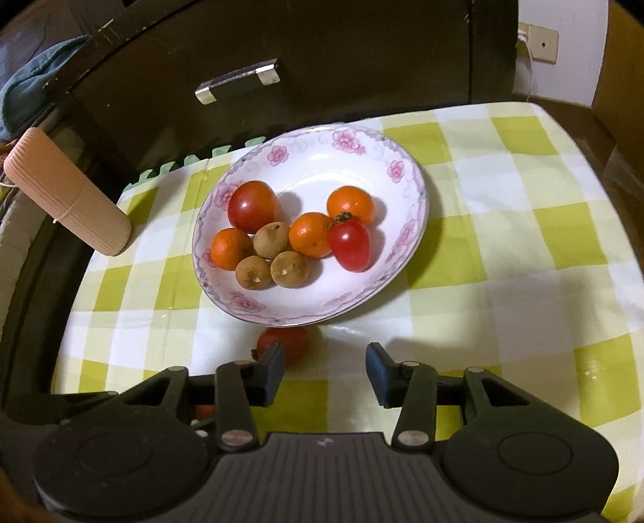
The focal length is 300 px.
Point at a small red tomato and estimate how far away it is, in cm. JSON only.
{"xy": [349, 240], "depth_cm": 18.4}
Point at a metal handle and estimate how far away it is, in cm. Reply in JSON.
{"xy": [246, 79], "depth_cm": 23.0}
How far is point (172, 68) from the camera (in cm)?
22.5
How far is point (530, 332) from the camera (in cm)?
15.7
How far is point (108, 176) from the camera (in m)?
0.36
